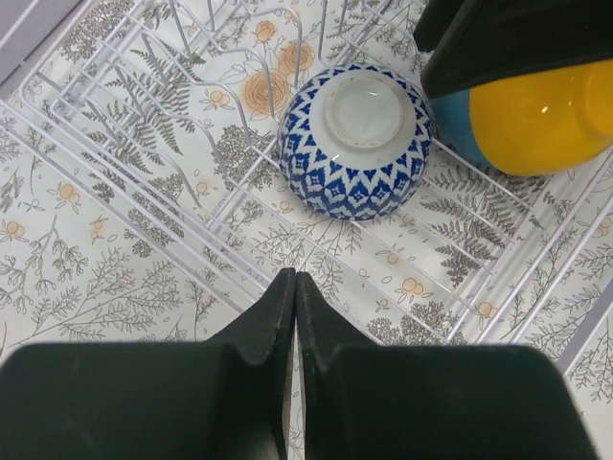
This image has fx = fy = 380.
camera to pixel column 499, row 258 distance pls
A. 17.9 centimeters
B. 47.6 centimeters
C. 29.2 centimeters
C
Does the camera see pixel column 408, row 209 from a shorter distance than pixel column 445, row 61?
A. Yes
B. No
B
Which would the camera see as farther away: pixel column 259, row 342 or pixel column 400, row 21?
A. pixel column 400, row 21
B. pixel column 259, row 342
A
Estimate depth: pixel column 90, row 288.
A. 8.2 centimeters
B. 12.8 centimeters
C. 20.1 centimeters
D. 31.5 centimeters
D
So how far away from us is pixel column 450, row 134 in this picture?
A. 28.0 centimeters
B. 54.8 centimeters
A
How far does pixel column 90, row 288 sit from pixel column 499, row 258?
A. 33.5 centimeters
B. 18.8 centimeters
A
